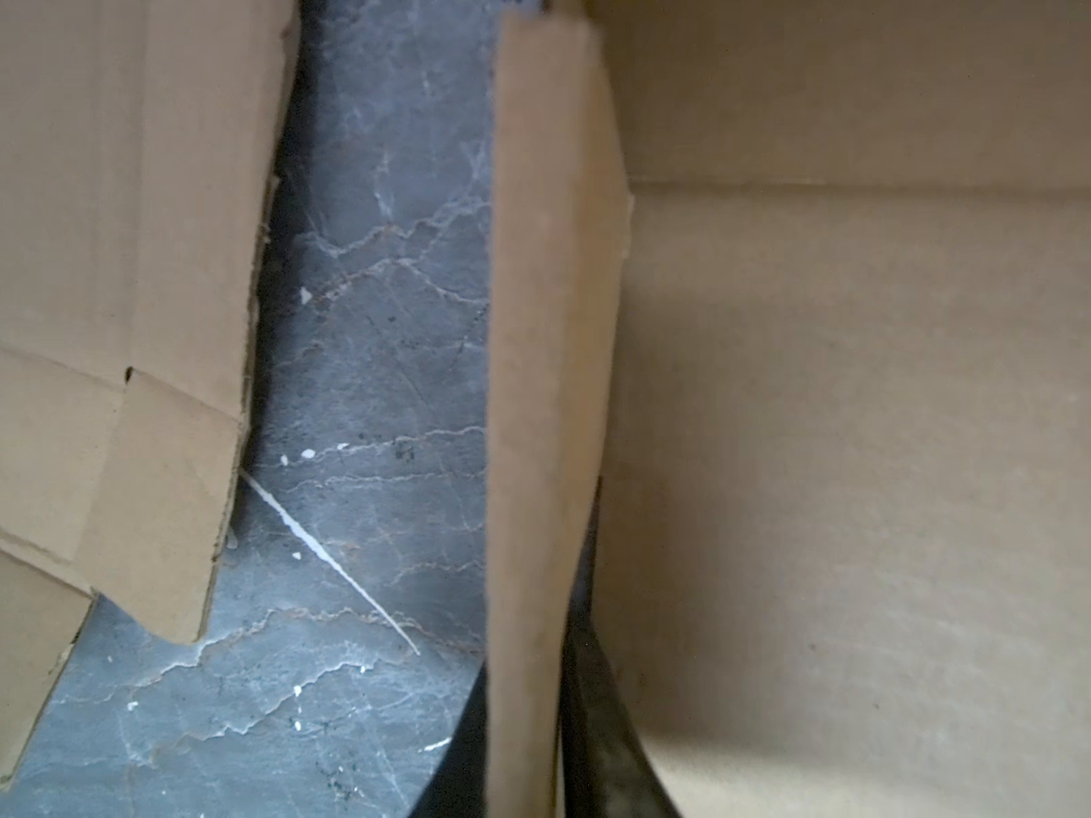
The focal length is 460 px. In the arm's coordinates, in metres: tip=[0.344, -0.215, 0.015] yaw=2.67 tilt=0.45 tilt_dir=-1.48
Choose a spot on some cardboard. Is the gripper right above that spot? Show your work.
Cardboard: pixel (87, 120)
Where the gripper would land: (539, 653)
Offset right in the image: about -0.112 m
Offset up in the image: about 0.110 m
Image right, in the arm's axes = (cos(yaw), sin(yaw)) = (cos(2.67), sin(2.67)) = (-0.891, 0.454)
Image up, in the arm's axes = (-sin(yaw), cos(yaw)) = (-0.454, -0.891)
Move = offset right * image right + offset up * image up = -0.112 * (-0.891, 0.454) + 0.110 * (-0.454, -0.891) = (0.050, -0.149) m
Goal = tip + move = (0.344, -0.215) + (0.050, -0.149) = (0.394, -0.364) m
Distance to move = sqrt(0.050^2 + (-0.149)^2) = 0.157 m
Lined up (within 0.02 m)? 0.157 >= 0.02, so no
